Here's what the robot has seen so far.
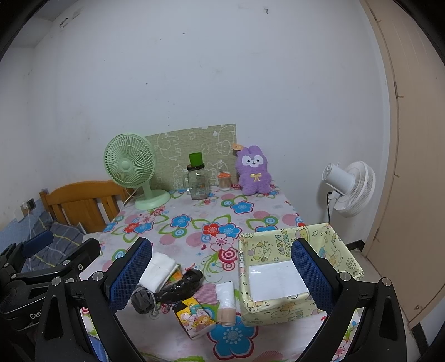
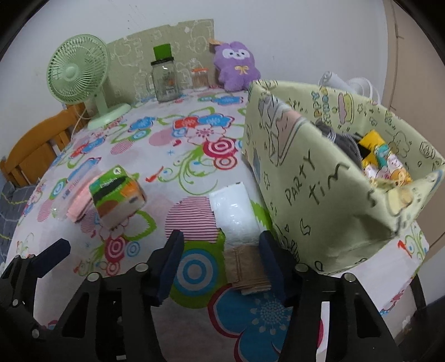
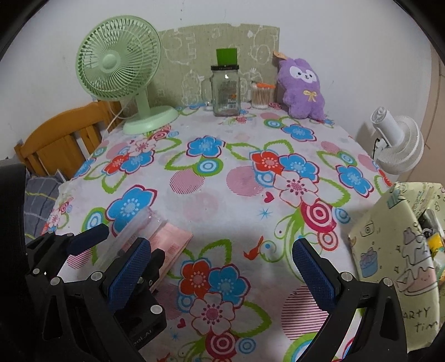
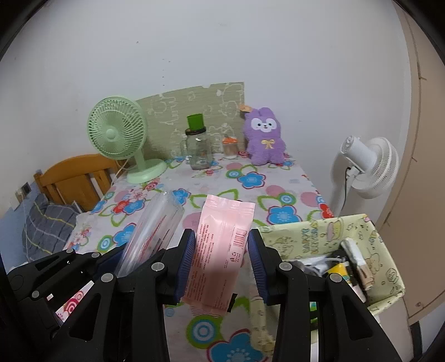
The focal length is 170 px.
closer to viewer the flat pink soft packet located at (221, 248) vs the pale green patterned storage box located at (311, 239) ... the flat pink soft packet
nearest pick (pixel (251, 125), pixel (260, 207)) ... pixel (260, 207)
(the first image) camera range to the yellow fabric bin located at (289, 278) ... 30.0cm
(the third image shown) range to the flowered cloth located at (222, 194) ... 23.3cm
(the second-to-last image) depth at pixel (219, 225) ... 19.9cm
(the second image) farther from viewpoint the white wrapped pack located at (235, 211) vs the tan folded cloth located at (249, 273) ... the white wrapped pack
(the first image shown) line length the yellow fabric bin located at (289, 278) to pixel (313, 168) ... 69.1cm
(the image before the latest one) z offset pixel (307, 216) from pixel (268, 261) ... 3.4cm
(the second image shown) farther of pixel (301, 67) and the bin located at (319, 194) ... pixel (301, 67)
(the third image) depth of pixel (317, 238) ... 17.5cm
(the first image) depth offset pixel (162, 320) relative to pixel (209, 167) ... -56.5cm
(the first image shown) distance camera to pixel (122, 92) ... 63.9cm
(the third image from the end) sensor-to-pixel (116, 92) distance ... 49.7cm
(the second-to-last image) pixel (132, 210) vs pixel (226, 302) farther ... pixel (132, 210)
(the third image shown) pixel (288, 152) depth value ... 29.7cm
